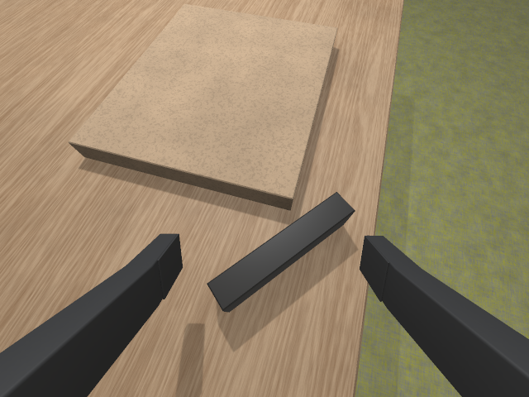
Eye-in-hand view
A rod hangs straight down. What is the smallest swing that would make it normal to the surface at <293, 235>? 0°
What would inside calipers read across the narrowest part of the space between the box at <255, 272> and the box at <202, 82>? 1.6cm
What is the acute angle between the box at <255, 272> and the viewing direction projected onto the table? 54°
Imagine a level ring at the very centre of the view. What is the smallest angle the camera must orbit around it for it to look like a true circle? 27°
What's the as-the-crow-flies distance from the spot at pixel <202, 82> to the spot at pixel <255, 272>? 18.8cm
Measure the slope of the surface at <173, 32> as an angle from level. 0°
